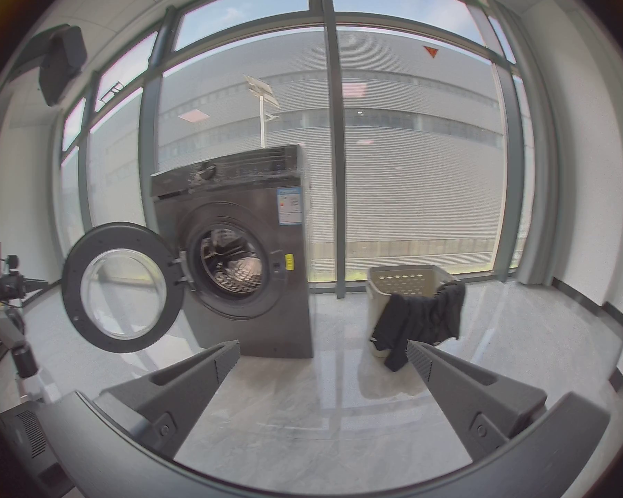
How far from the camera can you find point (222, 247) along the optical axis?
3.005 ft

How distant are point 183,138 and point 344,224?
1.376m

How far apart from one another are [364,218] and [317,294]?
0.630m

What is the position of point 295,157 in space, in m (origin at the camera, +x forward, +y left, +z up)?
(0.481, 0.047, 0.262)

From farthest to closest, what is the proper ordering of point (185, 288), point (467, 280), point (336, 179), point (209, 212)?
point (467, 280), point (336, 179), point (185, 288), point (209, 212)

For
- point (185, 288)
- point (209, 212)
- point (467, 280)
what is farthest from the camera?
point (467, 280)

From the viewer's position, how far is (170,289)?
0.566 m

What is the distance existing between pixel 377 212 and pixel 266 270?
0.856m

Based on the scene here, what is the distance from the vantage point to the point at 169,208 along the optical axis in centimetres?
55.6

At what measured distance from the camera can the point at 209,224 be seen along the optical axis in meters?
0.568

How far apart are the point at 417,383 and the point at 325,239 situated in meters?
0.952

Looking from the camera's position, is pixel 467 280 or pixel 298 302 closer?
pixel 298 302

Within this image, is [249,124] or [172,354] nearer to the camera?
[172,354]

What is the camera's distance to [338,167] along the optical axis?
954mm

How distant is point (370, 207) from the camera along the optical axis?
3.704ft

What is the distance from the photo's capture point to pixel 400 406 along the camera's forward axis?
0.464m

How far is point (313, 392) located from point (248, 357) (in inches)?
14.02

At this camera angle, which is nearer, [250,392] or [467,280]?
[250,392]

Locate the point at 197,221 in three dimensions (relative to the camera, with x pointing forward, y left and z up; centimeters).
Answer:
(57.0, 40.4, 9.7)

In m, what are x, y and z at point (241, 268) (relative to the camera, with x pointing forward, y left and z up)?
(0.918, 0.374, -0.101)

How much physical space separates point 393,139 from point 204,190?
1.090 m

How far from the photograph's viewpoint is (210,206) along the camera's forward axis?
547 mm

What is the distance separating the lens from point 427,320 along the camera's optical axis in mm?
555
